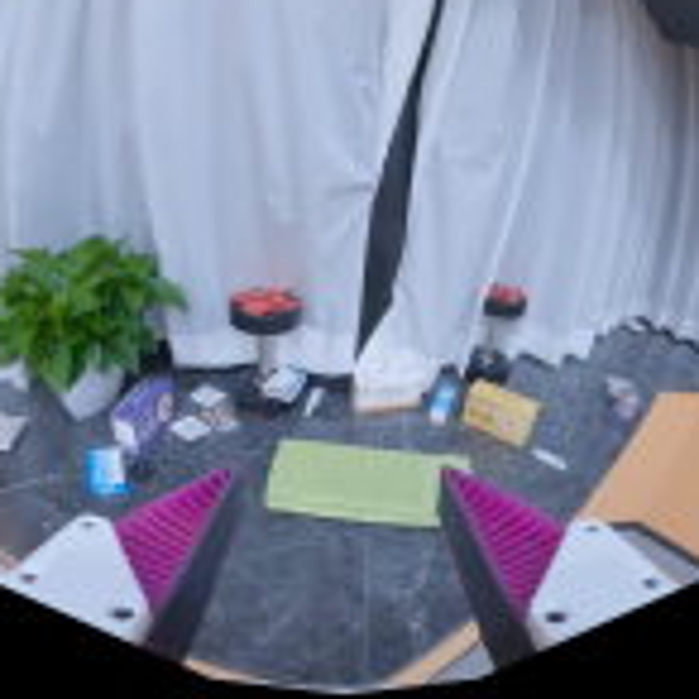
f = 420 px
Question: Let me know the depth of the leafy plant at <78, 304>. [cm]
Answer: approximately 61.4 centimeters

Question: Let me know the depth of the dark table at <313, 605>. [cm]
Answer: approximately 54.3 centimeters

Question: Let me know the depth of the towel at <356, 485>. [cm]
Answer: approximately 76.4 centimeters

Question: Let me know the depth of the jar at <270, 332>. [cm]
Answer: approximately 86.6 centimeters

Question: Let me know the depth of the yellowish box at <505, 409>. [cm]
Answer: approximately 92.9 centimeters

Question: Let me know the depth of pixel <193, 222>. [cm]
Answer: approximately 79.7 centimeters

